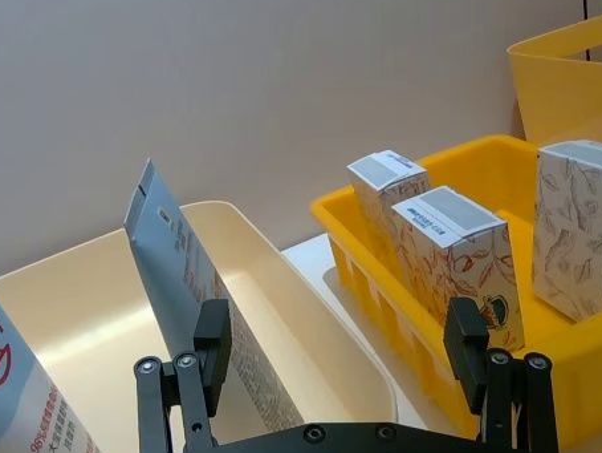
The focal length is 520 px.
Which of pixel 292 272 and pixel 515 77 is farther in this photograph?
pixel 515 77

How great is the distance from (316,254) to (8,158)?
10.55 inches

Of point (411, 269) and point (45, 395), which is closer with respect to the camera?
point (45, 395)

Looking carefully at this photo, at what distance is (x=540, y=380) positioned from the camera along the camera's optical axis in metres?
0.150

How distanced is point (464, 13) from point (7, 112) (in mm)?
413

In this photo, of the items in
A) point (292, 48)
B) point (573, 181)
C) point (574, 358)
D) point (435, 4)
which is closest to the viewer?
point (574, 358)

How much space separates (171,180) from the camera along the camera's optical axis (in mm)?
460

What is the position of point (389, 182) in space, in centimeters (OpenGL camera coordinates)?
(5.5, 2.7, -32.3)

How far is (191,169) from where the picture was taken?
462 mm

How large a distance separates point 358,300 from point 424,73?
0.828ft

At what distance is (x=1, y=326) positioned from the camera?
0.221m

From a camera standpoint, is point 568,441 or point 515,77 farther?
point 515,77

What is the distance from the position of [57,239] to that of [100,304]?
0.066 meters

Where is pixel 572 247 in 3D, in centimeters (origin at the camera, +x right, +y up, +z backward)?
(15.6, -1.2, -29.2)

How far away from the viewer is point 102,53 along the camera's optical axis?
1.338 ft

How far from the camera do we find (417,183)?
1.065 ft

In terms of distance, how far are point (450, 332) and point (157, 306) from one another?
10.1cm

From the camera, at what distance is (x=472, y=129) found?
54.5 cm

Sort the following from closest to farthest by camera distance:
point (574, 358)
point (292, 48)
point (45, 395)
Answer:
point (574, 358)
point (45, 395)
point (292, 48)

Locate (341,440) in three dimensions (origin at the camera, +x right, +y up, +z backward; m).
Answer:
(0.010, -0.053, -0.130)

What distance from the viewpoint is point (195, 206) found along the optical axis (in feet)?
1.493

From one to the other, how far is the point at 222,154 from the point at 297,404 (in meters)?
0.234

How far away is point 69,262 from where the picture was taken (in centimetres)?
44.2
